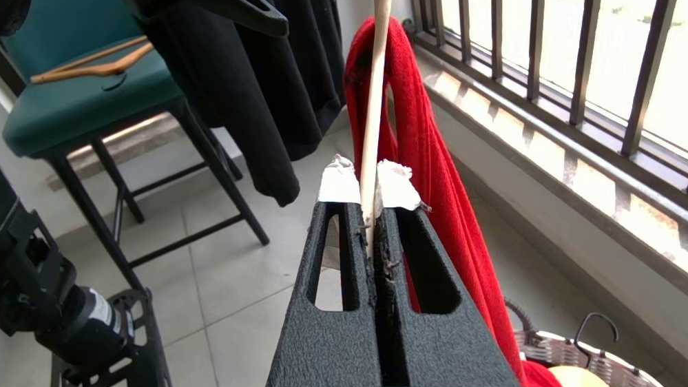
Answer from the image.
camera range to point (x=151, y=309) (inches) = 25.8
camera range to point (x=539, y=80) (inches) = 40.1
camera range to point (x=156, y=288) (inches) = 53.8
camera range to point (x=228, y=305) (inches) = 49.3
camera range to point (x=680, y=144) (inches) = 32.2
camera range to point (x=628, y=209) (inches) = 32.7
